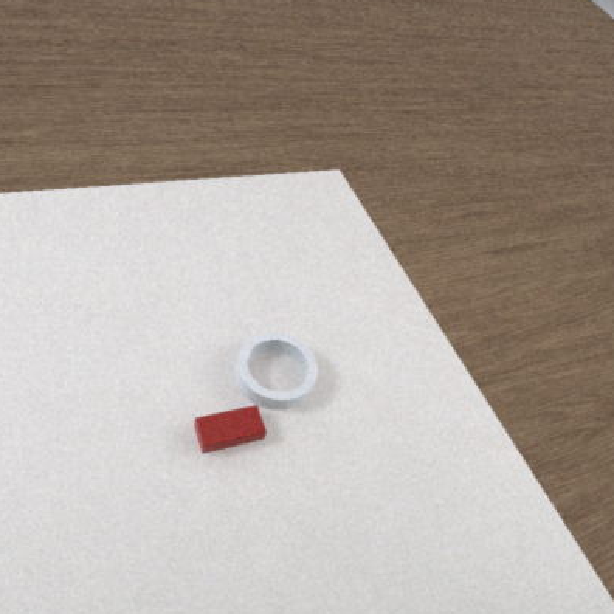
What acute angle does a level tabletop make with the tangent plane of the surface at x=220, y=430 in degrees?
0
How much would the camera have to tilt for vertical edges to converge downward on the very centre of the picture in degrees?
42
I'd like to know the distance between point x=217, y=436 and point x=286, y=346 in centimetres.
15.6
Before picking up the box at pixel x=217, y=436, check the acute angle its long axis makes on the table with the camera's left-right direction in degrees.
20
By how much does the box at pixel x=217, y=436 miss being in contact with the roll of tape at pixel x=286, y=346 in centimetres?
1.1
